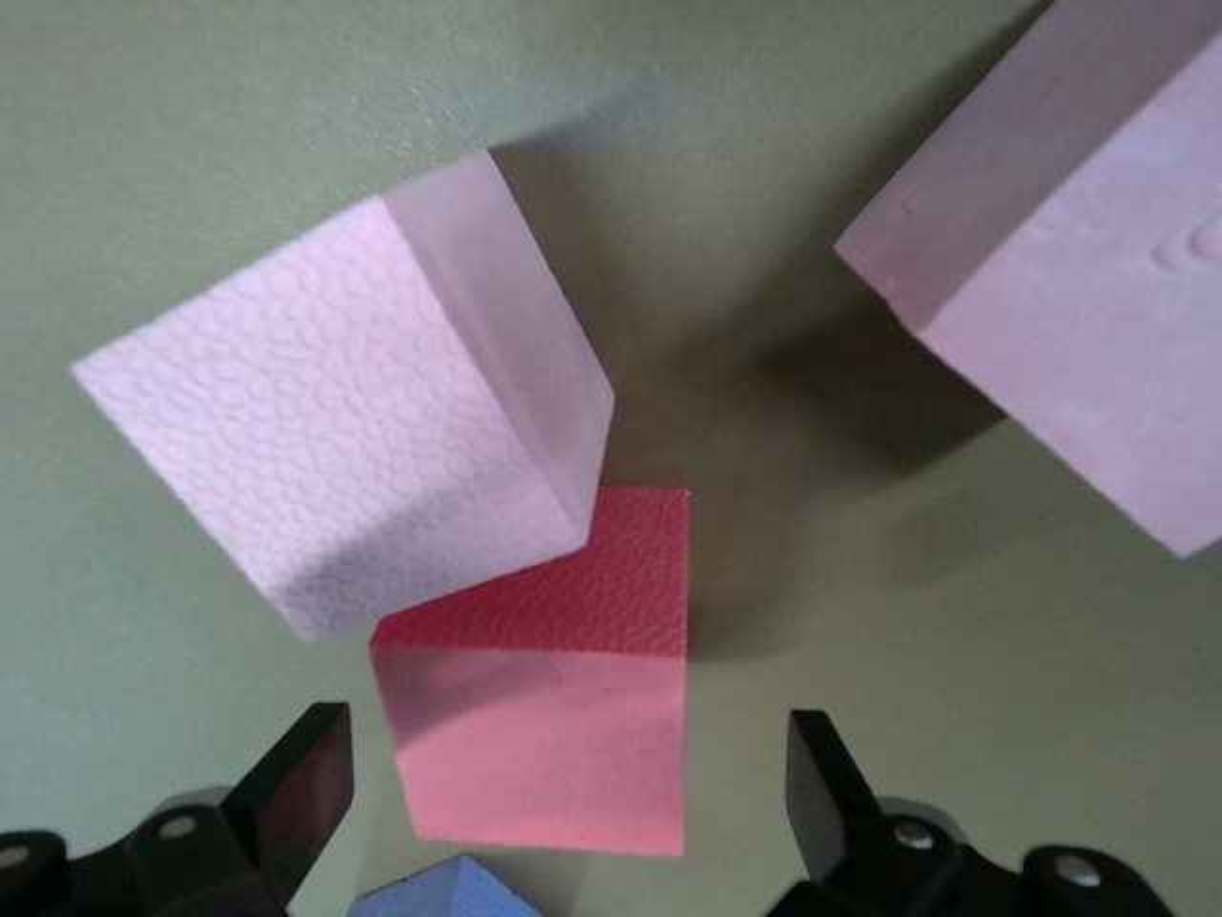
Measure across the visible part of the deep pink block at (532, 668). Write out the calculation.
True span ~ 5.9 cm
Opposite edges: (372, 665), (683, 671)
Span in the image = sqrt((683 - 372)**2 + (671 - 665)**2) = 311 px
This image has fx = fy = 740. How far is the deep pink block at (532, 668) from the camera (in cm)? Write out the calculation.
Depth = focal length * true span / span in the image = 740 * 5.9 / 311 = 14.0 cm
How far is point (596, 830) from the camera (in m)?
0.16
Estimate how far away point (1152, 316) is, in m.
0.10
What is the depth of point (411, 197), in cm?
10.3
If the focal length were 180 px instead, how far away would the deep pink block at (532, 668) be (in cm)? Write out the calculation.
Depth = focal length * true span / span in the image = 180 * 5.9 / 311 = 3.4 cm
